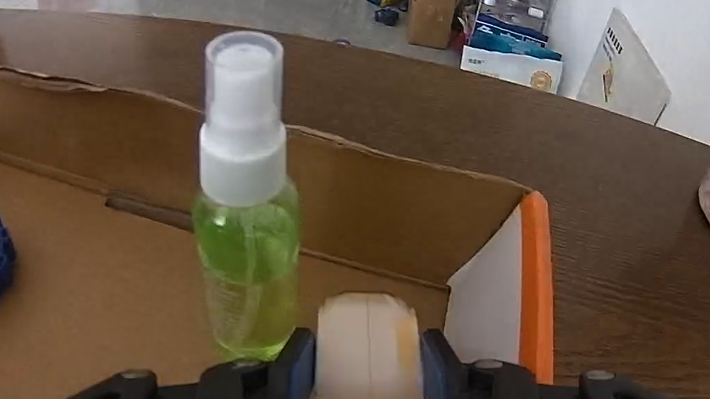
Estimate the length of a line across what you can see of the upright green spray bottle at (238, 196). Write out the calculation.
True size ≈ 2.8 cm
Opposite edges: (197, 196), (298, 196)
Apparent size = 298 − 197 = 101 px
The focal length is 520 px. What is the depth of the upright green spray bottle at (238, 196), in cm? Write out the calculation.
Depth = focal length × true size ÷ apparent size = 520 × 2.8 ÷ 101 = 14.4 cm
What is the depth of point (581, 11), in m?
1.346
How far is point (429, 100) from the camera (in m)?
0.343
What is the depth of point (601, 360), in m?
0.218
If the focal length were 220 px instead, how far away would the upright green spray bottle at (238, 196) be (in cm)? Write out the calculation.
Depth = focal length × true size ÷ apparent size = 220 × 2.8 ÷ 101 = 6.1 cm
